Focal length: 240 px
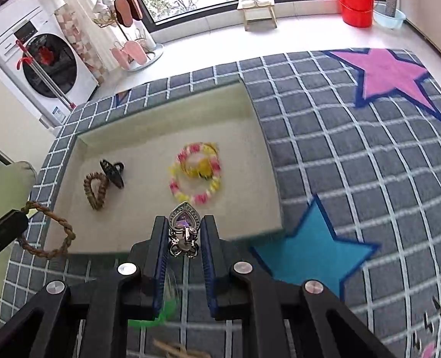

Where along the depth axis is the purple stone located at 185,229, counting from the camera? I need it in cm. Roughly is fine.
12 centimeters
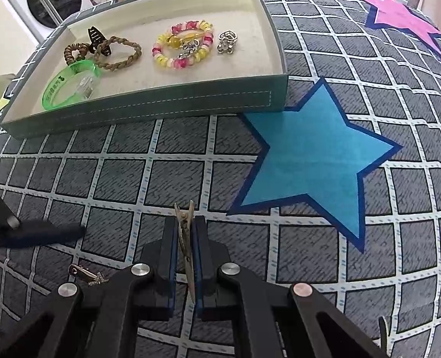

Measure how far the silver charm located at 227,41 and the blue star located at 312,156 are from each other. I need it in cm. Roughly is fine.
13 centimeters
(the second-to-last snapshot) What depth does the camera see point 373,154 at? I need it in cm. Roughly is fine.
23 centimeters
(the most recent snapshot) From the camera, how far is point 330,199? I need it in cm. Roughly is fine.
14 centimeters
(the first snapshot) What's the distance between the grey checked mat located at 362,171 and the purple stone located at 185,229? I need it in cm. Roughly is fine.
20 centimeters
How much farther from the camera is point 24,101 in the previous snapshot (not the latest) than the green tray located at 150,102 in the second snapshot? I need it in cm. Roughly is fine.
85 centimeters
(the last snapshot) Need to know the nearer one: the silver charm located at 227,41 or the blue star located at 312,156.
the blue star
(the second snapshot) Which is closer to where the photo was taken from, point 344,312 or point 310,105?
point 344,312
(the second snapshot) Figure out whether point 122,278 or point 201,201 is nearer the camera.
point 122,278
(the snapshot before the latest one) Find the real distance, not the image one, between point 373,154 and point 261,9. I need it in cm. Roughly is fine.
168 centimeters
